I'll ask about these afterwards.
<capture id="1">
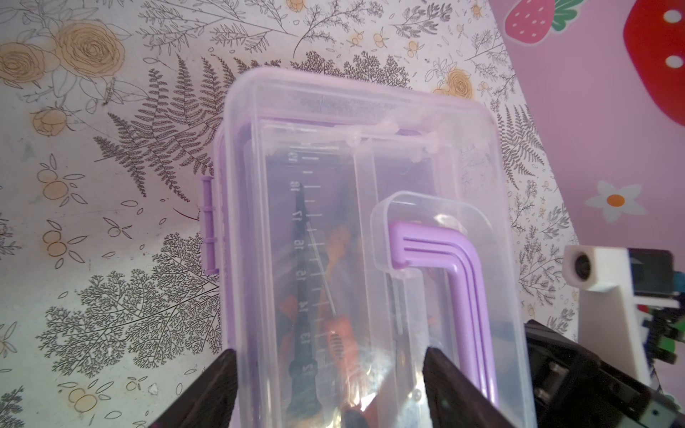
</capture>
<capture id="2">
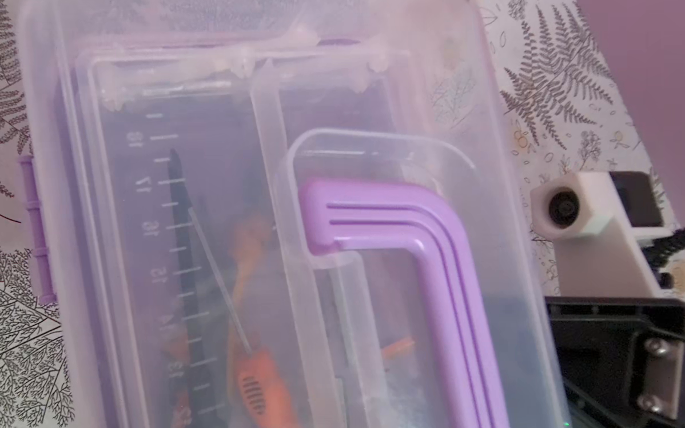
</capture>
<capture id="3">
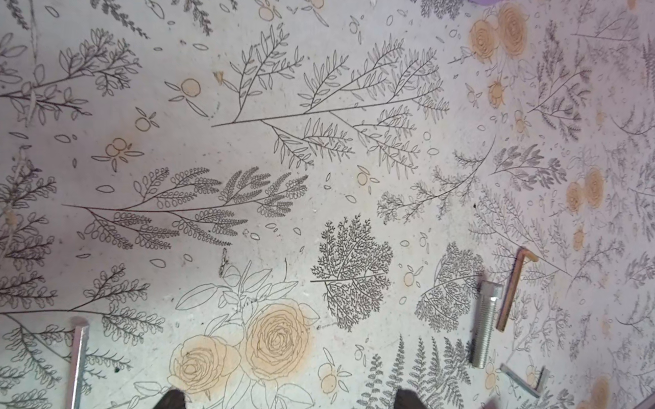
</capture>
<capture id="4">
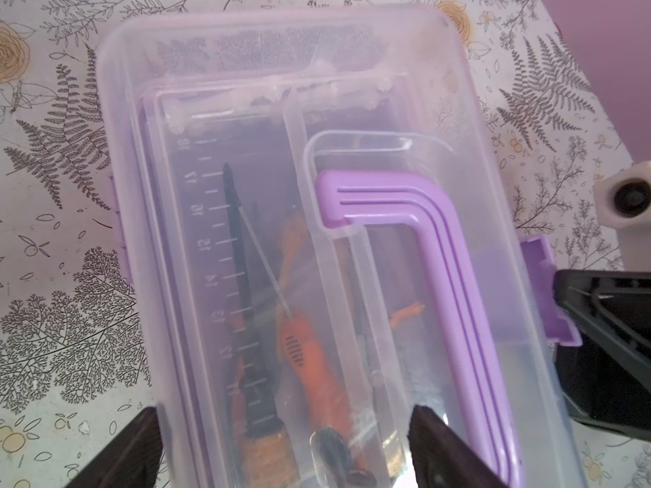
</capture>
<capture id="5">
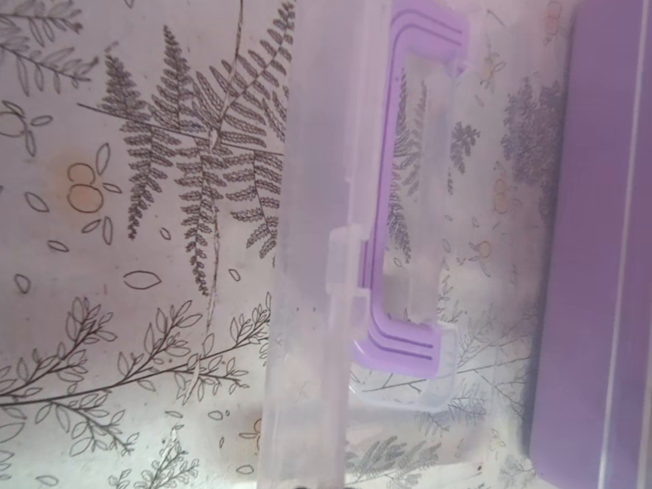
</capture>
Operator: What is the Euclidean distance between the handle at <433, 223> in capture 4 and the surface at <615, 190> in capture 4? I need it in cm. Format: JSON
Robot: {"result_cm": 16.8}
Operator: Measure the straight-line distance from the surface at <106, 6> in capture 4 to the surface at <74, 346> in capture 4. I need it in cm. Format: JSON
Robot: {"result_cm": 22.4}
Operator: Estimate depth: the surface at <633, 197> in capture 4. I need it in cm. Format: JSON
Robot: {"result_cm": 20.5}
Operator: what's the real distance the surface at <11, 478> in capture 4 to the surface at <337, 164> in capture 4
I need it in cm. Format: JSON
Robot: {"result_cm": 24.5}
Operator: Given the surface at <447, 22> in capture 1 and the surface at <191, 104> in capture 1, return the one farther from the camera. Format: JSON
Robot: {"result": "surface at <447, 22> in capture 1"}
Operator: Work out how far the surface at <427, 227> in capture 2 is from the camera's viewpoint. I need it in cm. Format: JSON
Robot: {"result_cm": 12.1}
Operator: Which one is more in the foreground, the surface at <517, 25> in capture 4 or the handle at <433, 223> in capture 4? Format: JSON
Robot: {"result": "handle at <433, 223> in capture 4"}
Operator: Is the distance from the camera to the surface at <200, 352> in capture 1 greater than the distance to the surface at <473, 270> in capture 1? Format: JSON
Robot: {"result": true}
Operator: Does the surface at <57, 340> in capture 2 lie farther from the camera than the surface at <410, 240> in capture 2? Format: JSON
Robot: {"result": true}
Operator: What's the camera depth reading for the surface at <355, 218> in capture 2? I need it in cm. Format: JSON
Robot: {"result_cm": 11.1}
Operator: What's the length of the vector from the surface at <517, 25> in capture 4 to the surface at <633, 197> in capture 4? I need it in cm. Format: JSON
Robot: {"result_cm": 22.2}
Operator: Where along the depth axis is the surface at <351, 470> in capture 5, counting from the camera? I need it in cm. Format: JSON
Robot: {"result_cm": 16.9}
